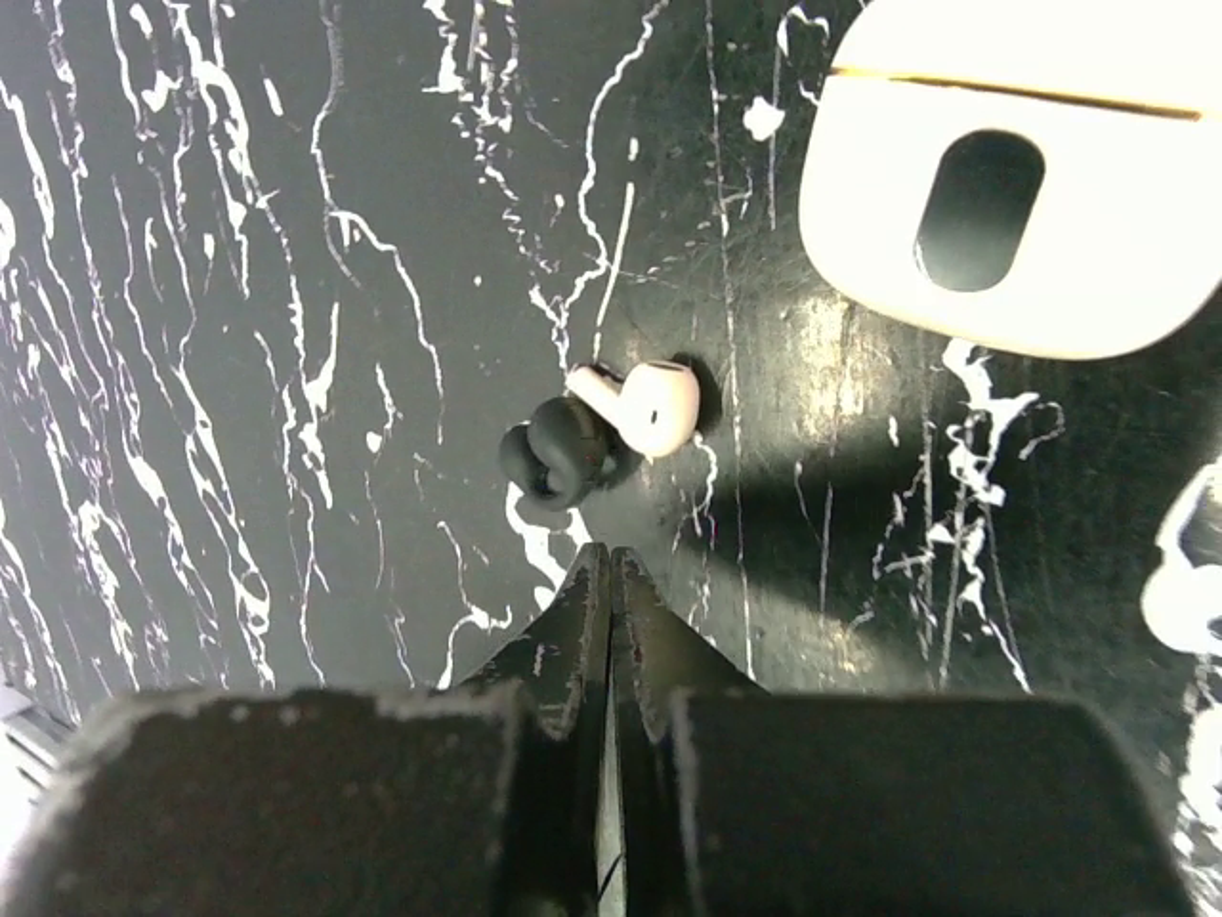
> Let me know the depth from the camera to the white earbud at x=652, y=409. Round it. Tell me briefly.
About 0.14 m.
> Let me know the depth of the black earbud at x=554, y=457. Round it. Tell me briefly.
About 0.16 m.
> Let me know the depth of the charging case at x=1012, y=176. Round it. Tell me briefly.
About 0.09 m.
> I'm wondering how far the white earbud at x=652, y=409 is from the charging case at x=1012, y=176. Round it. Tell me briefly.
Straight line: 0.07 m.
